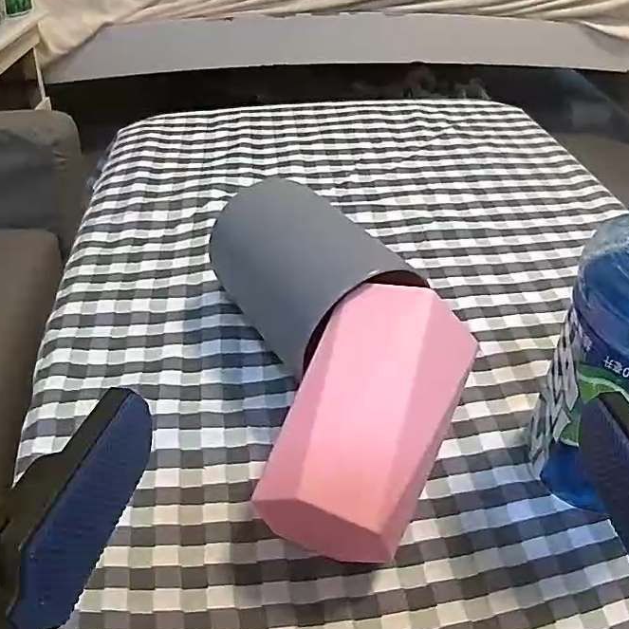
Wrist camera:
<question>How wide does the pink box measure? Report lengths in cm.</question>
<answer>5.4 centimetres</answer>
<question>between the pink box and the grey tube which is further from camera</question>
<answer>the grey tube</answer>
